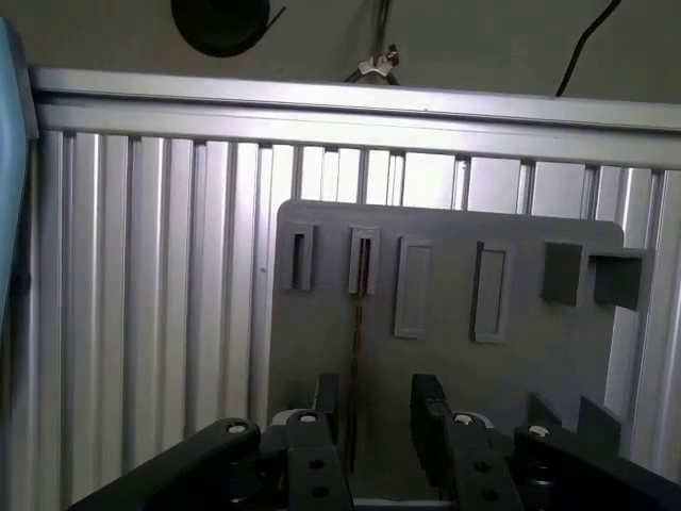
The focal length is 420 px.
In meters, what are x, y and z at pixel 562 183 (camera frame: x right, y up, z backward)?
(0.133, 0.046, -0.252)

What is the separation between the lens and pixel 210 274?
0.257 metres

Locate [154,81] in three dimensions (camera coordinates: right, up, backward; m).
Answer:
(-0.110, 0.105, -0.246)

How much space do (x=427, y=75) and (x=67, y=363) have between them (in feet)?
3.178

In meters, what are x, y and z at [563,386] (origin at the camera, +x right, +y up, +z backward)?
(0.135, -0.077, -0.254)

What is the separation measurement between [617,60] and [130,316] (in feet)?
3.894

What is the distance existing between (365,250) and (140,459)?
197mm

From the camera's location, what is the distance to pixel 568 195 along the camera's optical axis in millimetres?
252

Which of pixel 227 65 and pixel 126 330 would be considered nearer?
pixel 126 330

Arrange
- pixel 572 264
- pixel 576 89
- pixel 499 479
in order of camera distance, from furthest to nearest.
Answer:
pixel 576 89
pixel 572 264
pixel 499 479

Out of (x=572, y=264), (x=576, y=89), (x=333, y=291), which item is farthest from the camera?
(x=576, y=89)

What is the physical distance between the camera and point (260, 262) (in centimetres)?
25.7

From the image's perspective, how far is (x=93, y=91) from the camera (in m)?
0.247

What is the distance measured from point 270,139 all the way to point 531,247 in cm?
16.7

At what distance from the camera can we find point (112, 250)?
0.257 meters

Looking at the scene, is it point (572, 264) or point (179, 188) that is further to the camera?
point (179, 188)

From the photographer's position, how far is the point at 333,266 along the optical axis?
24.7 cm

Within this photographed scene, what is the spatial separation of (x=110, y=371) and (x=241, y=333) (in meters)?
0.087

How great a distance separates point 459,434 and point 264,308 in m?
0.173

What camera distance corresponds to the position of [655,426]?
0.263 m

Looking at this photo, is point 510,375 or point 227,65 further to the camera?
point 227,65

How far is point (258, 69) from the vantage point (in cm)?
101.8

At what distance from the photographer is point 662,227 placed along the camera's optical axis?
25.4 centimetres
